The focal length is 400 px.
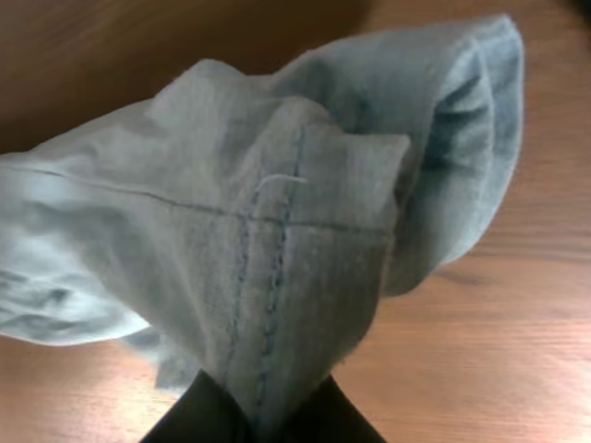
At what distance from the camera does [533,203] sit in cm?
17.7

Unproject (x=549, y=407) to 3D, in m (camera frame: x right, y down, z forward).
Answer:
(0.116, 0.086, 0.192)

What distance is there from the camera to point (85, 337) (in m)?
0.29

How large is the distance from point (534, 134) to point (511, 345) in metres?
0.10

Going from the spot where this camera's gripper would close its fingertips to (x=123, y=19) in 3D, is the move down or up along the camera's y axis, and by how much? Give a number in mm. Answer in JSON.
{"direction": "up", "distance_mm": 154}

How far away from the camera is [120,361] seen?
0.28 m

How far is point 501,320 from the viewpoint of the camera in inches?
7.51

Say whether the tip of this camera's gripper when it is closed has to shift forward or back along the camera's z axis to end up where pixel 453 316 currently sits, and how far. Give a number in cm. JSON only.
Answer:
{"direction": "forward", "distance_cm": 10.3}

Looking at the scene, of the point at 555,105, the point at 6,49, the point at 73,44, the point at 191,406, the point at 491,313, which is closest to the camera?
the point at 191,406

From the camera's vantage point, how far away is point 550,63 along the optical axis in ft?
0.54

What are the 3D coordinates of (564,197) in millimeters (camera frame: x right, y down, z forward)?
(110, -10, 173)

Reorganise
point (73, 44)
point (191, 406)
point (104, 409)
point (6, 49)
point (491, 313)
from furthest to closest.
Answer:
point (104, 409) → point (6, 49) → point (73, 44) → point (491, 313) → point (191, 406)

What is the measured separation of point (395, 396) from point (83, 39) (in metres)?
0.28

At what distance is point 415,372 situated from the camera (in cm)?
21.0

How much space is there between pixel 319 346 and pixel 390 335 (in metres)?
0.14

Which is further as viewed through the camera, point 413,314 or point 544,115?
point 413,314

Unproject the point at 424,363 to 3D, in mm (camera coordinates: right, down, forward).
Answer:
(65, 72, 207)

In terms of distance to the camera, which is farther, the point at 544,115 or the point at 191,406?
the point at 544,115

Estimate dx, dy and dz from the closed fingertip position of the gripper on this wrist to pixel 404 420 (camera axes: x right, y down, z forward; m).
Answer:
(0.066, 0.071, 0.123)

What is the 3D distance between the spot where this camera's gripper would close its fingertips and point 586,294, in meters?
0.15

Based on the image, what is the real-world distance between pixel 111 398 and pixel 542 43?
0.34 m

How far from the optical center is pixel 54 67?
0.25 metres

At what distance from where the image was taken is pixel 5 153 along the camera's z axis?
28.3 cm

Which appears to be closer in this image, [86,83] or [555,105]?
[555,105]

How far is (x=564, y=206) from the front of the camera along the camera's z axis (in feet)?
0.57

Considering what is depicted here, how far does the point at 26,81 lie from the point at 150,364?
21.7 centimetres

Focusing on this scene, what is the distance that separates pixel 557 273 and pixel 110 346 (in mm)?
279
